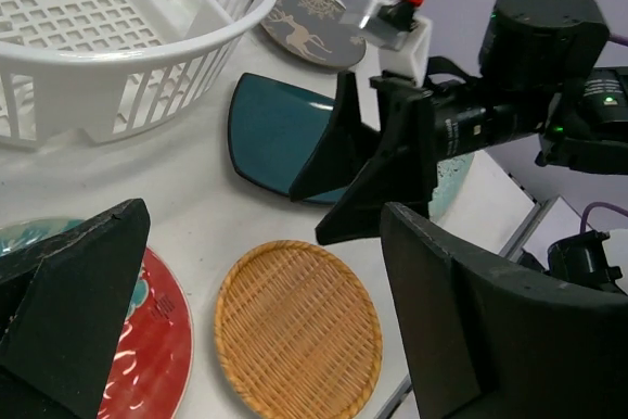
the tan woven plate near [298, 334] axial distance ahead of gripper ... 5 centimetres
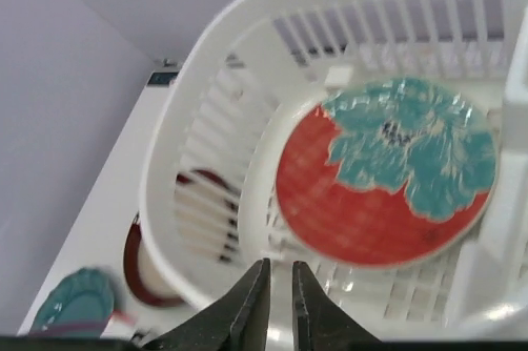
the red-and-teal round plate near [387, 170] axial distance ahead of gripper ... 22 centimetres
